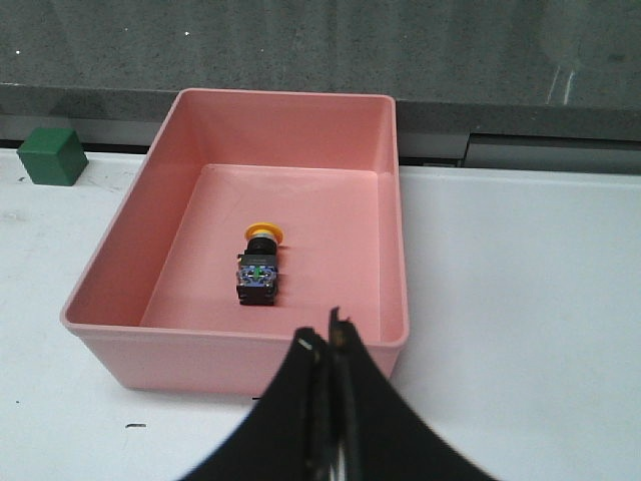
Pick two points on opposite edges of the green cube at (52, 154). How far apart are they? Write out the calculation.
True span ≈ 6.6 cm
Edges: (52, 128), (52, 184)
Span in the image = 184 − 128 = 56 px
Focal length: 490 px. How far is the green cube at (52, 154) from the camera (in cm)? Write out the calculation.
Distance = focal length × true span ÷ span in the image = 490 × 6.6 ÷ 56 = 57.8 cm
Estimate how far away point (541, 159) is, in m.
0.605
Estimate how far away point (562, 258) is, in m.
0.511
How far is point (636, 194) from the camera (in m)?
0.579
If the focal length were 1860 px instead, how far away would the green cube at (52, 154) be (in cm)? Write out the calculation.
Distance = focal length × true span ÷ span in the image = 1860 × 6.6 ÷ 56 = 219.2 cm
